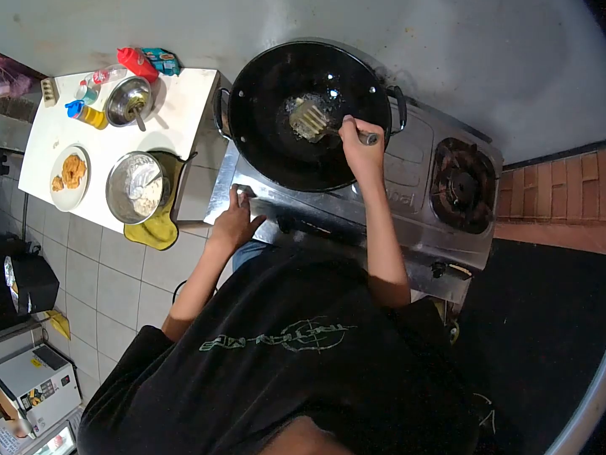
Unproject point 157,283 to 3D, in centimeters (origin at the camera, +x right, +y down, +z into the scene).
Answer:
(-93.7, 37.6, 146.8)

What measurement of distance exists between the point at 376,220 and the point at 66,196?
107.6cm

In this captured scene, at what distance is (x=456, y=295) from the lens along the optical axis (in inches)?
27.62

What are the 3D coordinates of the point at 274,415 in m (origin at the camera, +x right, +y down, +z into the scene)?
(-0.015, 0.149, 0.165)

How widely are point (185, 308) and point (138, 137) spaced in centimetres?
64.5

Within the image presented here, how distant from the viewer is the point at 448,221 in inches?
22.07

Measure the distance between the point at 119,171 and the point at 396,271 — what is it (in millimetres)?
777

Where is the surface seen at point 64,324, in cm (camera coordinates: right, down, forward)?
(-203.7, 89.6, 142.8)

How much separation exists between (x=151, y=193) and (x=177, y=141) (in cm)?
18.2

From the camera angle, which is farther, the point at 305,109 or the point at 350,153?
the point at 305,109

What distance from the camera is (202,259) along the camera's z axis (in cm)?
40.4

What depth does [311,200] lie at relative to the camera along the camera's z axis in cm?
56.3

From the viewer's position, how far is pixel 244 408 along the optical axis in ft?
0.565

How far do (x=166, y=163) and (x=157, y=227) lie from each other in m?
0.204

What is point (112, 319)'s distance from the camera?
1.496m

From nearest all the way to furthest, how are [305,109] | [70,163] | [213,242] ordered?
[213,242], [305,109], [70,163]

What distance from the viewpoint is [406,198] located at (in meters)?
0.568

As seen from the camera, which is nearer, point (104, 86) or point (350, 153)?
point (350, 153)

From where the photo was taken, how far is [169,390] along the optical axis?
183mm

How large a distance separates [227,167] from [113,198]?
0.382m

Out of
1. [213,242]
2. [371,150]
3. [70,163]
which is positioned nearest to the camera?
[371,150]

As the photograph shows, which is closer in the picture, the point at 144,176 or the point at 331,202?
the point at 331,202

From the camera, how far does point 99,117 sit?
653 mm
